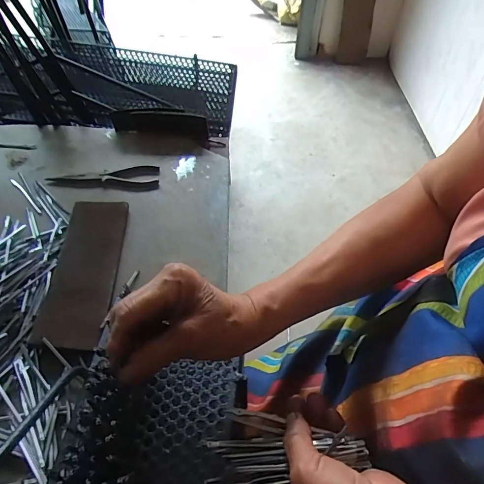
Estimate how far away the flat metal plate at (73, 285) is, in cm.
53.6
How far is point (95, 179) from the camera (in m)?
0.663
